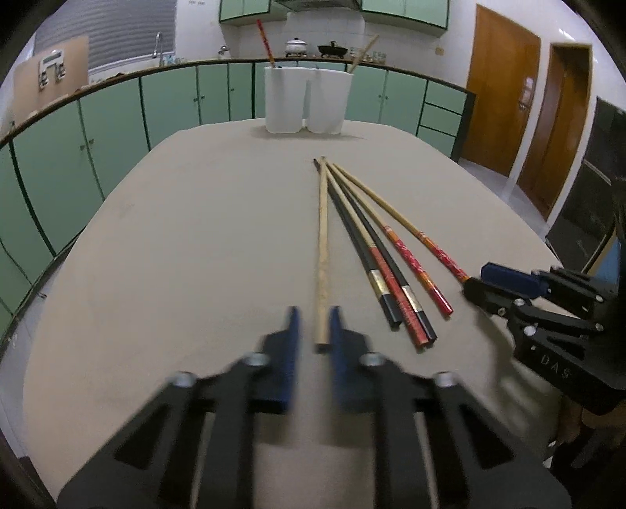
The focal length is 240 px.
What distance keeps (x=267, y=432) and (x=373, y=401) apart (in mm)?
54

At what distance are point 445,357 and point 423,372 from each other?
1.8cm

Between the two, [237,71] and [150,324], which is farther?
[237,71]

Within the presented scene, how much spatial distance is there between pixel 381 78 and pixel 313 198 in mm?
2153

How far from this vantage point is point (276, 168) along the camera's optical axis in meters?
0.269

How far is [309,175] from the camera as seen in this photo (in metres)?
0.259

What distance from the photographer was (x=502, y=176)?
2.121m

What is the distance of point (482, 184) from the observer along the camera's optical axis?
0.322m

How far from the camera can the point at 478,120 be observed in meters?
1.925

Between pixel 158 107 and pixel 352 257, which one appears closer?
pixel 352 257

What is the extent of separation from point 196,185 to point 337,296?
19.8 centimetres

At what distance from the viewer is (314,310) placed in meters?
0.135

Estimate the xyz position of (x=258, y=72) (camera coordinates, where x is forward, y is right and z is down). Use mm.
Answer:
(1851, -564, -1858)

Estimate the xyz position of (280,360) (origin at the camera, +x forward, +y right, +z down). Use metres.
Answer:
(0.084, -0.013, 0.039)

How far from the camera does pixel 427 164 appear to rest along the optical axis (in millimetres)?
339

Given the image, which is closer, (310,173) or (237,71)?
(310,173)

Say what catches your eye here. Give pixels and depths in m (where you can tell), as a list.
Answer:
- white two-part holder (306, 99): 0.351 m
- plain wooden chopstick (322, 242): 0.174 m
- red chopstick (265, 41)
- beige table (176, 234): 0.173 m

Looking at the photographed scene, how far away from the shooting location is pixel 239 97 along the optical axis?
184.7 centimetres
